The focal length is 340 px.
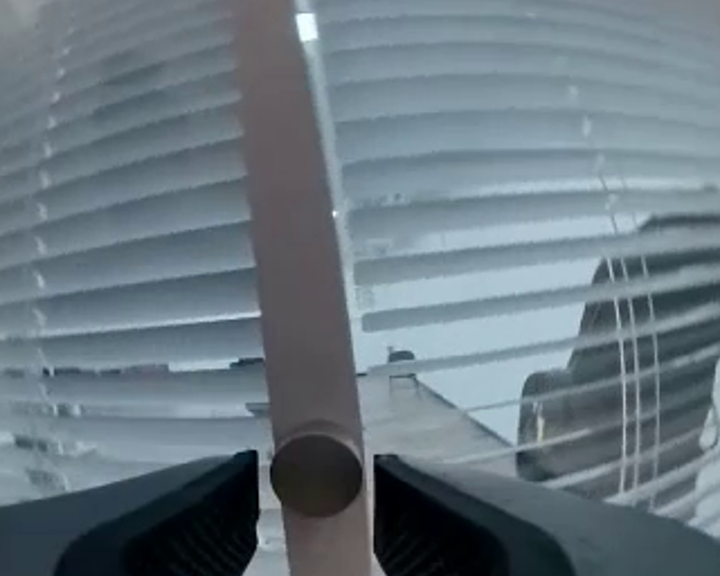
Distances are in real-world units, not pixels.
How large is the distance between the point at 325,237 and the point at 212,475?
0.274 feet

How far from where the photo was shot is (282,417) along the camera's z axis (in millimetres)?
113

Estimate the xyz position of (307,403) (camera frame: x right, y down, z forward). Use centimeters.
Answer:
(-1.8, 4.1, 11.4)

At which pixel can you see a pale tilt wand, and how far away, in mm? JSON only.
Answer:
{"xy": [284, 160], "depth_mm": 122}

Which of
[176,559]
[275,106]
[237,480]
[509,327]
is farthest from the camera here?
[509,327]

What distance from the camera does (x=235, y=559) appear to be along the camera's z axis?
0.09 meters

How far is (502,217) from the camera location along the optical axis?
0.18 metres

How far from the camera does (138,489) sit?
0.06m

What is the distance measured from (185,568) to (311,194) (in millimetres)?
120

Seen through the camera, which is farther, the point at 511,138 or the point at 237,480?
the point at 511,138

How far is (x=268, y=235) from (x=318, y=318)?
34 mm

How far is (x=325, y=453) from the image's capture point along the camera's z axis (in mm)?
98

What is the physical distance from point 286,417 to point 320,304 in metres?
0.04

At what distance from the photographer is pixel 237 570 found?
3.40 inches

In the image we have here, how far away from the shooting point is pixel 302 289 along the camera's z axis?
0.12 meters

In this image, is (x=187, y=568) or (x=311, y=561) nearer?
(x=187, y=568)

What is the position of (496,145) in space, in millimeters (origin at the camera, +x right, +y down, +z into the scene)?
(79, -80, 182)

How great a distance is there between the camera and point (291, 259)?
0.12 m
